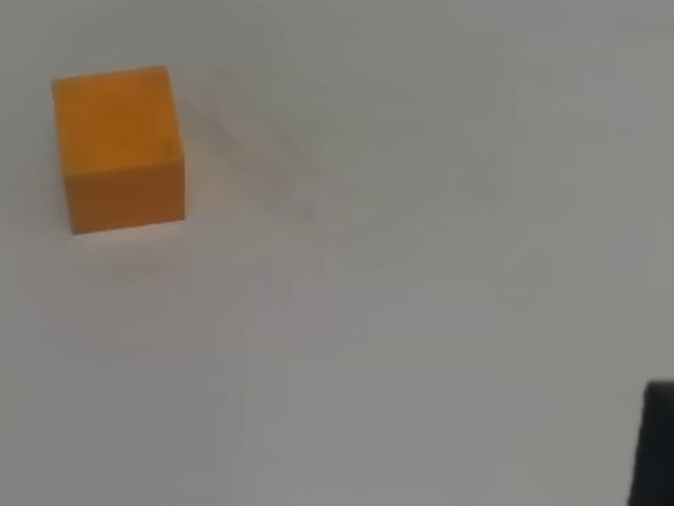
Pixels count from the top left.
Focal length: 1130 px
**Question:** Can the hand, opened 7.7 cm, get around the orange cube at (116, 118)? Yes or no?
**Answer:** Yes

